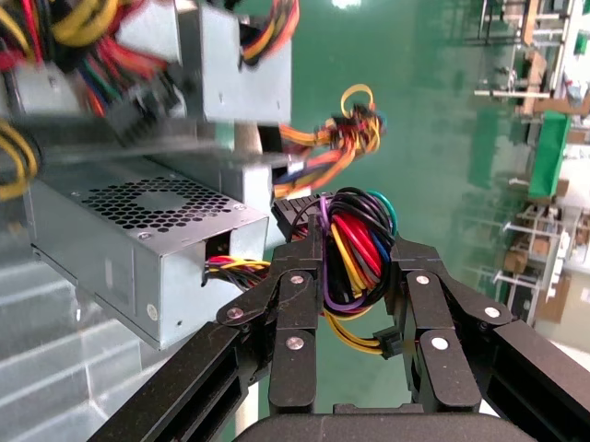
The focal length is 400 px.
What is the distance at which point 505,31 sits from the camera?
14.282 feet

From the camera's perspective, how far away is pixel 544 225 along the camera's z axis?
24.905ft

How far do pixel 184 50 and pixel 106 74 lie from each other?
0.063 meters

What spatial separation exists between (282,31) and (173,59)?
3.83 inches

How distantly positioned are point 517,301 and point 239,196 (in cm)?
904.0

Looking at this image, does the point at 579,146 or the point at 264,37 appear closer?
the point at 264,37

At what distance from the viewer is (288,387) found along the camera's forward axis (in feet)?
0.273

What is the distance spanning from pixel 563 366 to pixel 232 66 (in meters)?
0.249

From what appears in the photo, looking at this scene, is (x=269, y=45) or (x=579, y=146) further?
(x=579, y=146)

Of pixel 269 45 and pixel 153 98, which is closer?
pixel 153 98

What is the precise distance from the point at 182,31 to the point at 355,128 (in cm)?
19.5

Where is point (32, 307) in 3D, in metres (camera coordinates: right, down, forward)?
(-0.211, 0.070, 0.338)

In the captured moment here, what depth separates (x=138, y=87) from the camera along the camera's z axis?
211 mm

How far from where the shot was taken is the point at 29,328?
339 millimetres

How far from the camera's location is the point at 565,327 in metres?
7.791

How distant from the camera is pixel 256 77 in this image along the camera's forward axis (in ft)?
0.951

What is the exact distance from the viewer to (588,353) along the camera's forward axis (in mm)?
7593

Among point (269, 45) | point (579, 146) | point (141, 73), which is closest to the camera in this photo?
point (141, 73)

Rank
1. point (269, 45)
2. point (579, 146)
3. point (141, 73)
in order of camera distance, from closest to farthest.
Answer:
point (141, 73)
point (269, 45)
point (579, 146)

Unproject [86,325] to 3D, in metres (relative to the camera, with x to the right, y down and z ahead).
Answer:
(-0.187, 0.094, 0.373)

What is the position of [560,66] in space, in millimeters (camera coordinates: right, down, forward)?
(2878, -1674, 4132)

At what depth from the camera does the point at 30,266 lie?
1.083 ft

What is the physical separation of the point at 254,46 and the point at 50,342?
29.5 cm
